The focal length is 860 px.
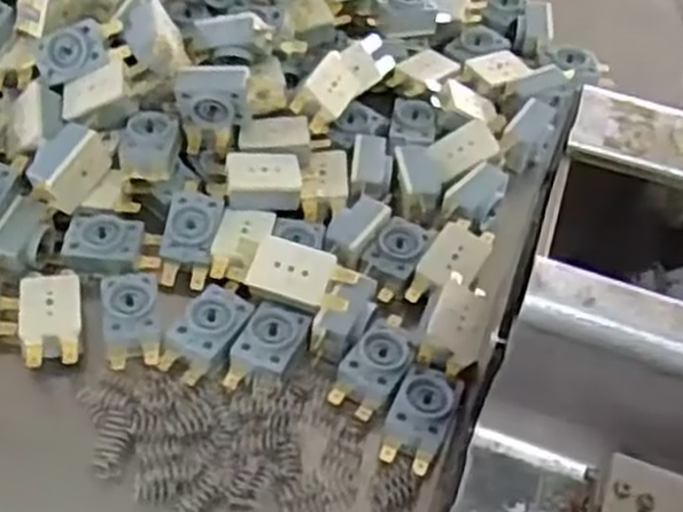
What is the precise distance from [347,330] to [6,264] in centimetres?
16.6

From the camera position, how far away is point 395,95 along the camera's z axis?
531mm

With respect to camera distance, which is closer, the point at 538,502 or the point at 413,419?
the point at 538,502

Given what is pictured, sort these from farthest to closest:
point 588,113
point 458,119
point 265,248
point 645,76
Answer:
point 645,76 > point 458,119 > point 265,248 > point 588,113

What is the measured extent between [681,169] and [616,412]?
3.51 inches

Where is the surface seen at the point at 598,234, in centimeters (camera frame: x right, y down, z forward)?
(10.9, -0.9, 36.6)

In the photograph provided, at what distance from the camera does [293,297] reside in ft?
1.314

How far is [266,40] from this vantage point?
0.480m

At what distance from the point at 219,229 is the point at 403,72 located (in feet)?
0.559

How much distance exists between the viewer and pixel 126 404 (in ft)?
1.247

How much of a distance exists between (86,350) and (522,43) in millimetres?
342

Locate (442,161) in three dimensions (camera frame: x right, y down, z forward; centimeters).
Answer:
(5.7, -5.4, 48.9)

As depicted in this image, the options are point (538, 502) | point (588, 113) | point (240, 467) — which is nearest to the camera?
point (538, 502)

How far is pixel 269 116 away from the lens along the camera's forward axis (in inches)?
18.50

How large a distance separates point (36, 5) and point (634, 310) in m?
0.353

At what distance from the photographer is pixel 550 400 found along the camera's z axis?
298mm

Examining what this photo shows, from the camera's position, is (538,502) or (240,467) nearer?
(538,502)

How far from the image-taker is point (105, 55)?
0.466m

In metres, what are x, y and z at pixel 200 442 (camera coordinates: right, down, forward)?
(-0.061, 0.081, 0.372)

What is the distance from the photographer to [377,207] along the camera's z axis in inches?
17.86

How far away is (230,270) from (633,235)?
0.188 m

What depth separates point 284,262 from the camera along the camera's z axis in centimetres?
40.3

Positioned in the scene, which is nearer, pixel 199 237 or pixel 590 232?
pixel 590 232
